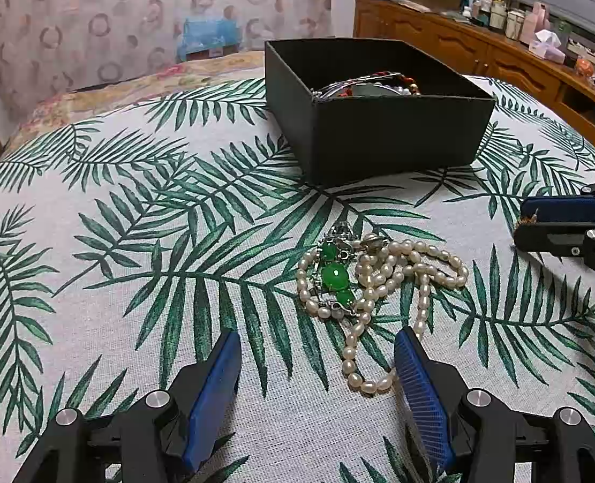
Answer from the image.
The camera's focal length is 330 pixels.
Which sits in front relative to the camera, pixel [75, 353] or pixel [77, 227]? -> pixel [75, 353]
Distance from camera to pixel [198, 95]: does it exceed 400mm? Return a boolean. -> false
Pixel [407, 420] — depth (millimetres)? -> 106mm
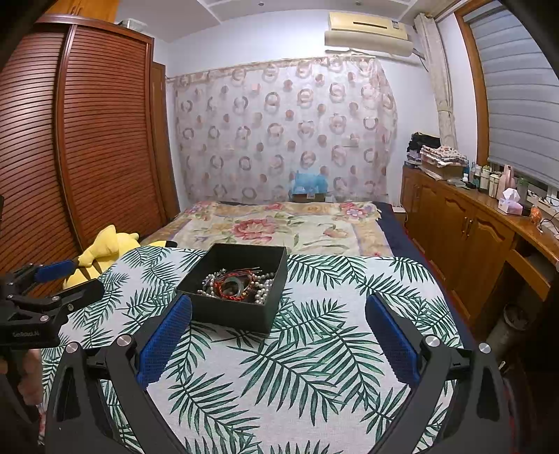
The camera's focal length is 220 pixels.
Which sits in front relative to the camera, pixel [255, 320] or pixel [417, 121]? -> pixel [255, 320]
Distance from camera to pixel [163, 202]: does it exceed 3000mm? Return a boolean. -> false
Pixel [351, 227] — depth (millimetres)? -> 1169mm
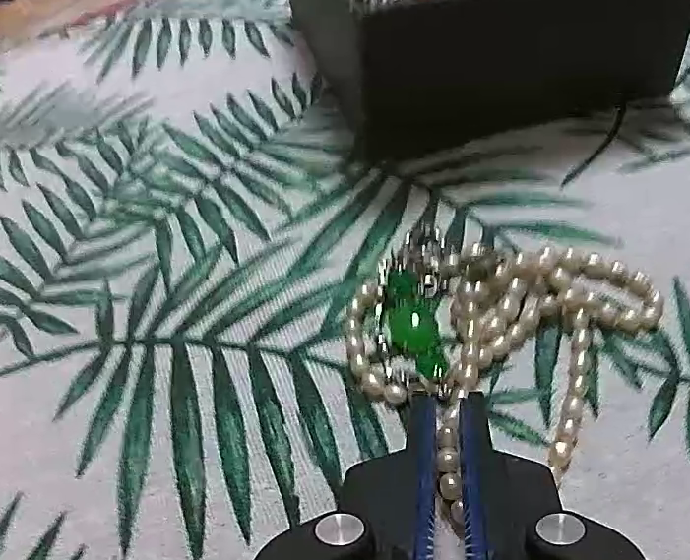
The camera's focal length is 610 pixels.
Which sits in front relative to the camera, pixel [179, 116] or pixel [227, 342]? -> pixel [227, 342]
Distance from camera to pixel [626, 386]: does it exceed 100mm? Return a boolean. -> true
Pixel [72, 276] — depth (millimetres)? -> 178mm
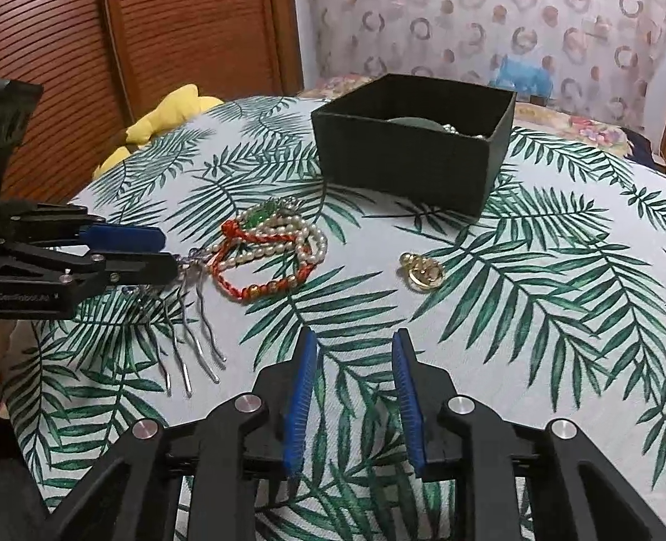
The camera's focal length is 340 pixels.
Which sits in front relative to the camera, pixel [434, 64] or pixel [543, 35]? -> pixel [543, 35]
Distance from camera to pixel [465, 458]: does it exceed 100mm? Return a boolean. -> false
Pixel [286, 63] — depth (millimetres)? -> 1358mm
